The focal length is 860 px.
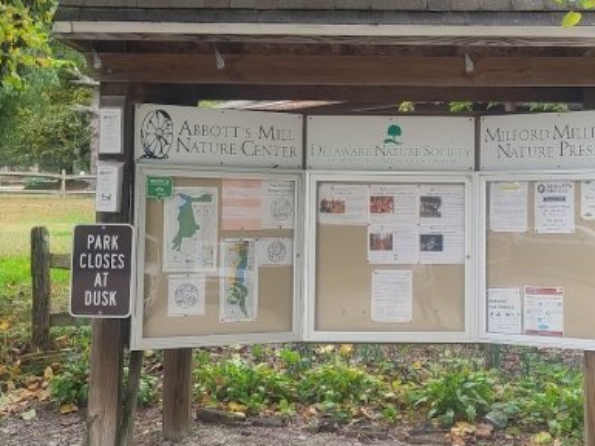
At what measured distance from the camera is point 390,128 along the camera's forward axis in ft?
16.9

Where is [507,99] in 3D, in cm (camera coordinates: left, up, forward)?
(-131, 77, 520)

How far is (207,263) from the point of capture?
207 inches

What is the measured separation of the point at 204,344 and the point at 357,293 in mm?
945

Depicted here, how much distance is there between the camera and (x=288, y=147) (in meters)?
5.29

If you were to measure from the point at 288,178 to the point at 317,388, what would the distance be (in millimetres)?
2392

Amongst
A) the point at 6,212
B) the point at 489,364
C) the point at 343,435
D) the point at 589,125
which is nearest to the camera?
the point at 589,125

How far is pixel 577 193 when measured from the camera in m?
4.82

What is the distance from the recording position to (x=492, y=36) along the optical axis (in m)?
4.43

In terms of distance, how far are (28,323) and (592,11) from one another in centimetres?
681

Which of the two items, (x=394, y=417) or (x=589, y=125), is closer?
(x=589, y=125)

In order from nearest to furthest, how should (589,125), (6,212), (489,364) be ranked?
1. (589,125)
2. (489,364)
3. (6,212)

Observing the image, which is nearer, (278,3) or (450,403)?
(278,3)

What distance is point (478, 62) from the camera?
4737mm

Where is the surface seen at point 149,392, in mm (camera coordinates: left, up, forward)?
(1136, -1330, 7111)

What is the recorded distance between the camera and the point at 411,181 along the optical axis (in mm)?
5151

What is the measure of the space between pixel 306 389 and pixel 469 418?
1.39 metres

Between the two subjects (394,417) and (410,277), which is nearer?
(410,277)

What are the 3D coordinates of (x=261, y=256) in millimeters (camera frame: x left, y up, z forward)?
(202, -203, 5358)

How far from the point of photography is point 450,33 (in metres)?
4.46

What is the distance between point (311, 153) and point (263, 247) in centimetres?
65

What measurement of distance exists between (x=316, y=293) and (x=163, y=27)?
1.79 m

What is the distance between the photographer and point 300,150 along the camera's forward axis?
5.32 metres
